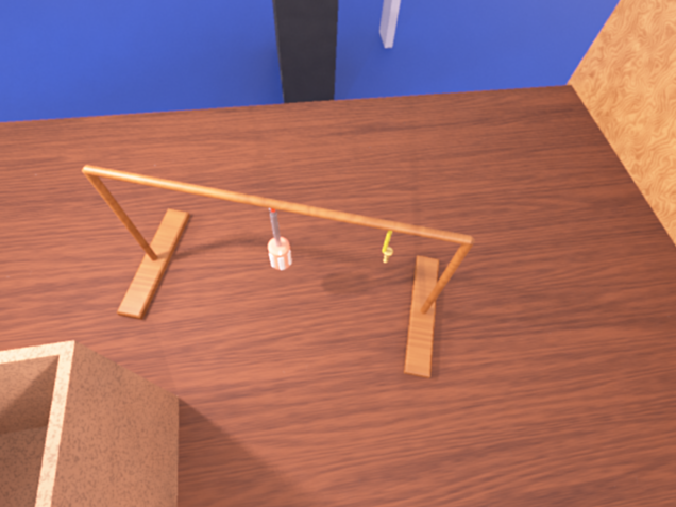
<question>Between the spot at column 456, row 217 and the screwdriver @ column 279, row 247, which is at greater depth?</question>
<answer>The spot at column 456, row 217.</answer>
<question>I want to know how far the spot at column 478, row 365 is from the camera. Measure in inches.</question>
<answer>It's roughly 19.0 inches from the lens.</answer>
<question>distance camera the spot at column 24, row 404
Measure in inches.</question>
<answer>The depth is 13.3 inches.</answer>
